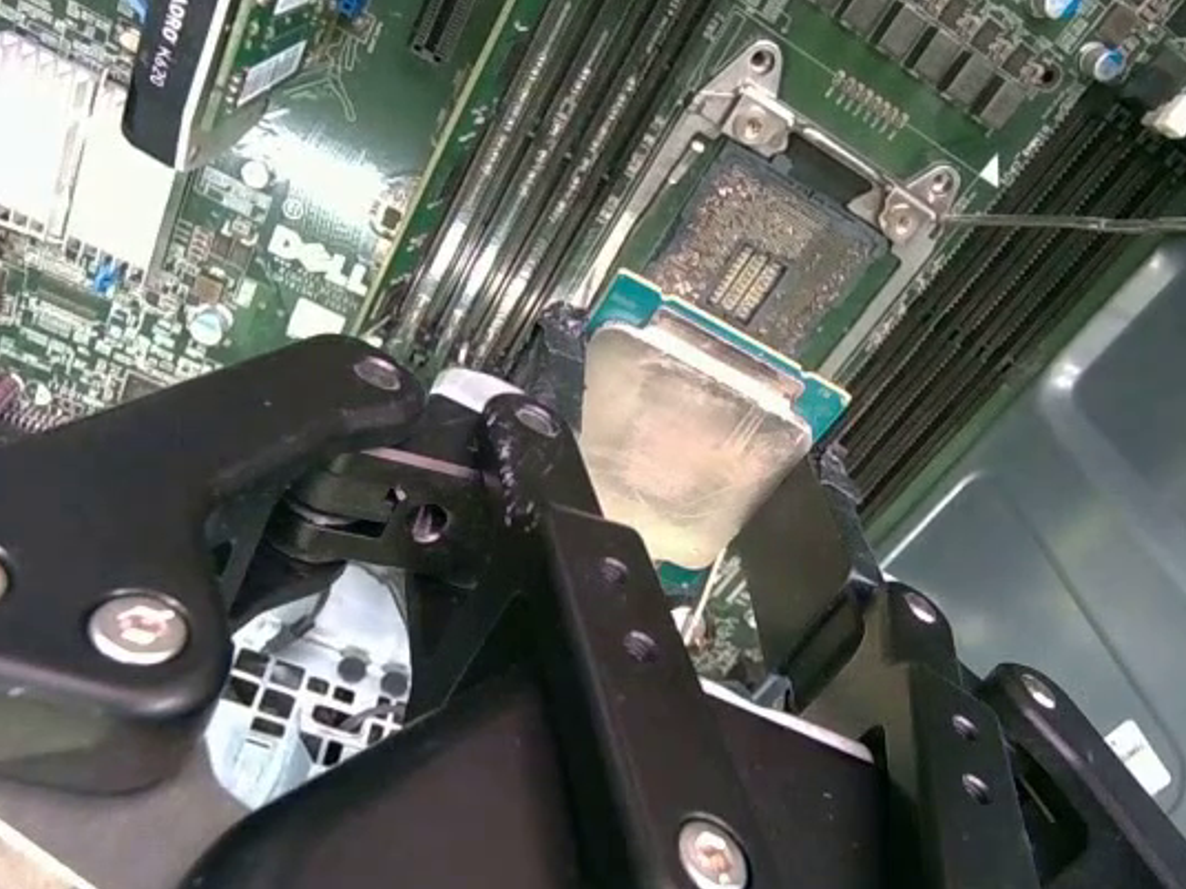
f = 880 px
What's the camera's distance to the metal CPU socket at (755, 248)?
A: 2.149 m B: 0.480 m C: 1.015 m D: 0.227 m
D
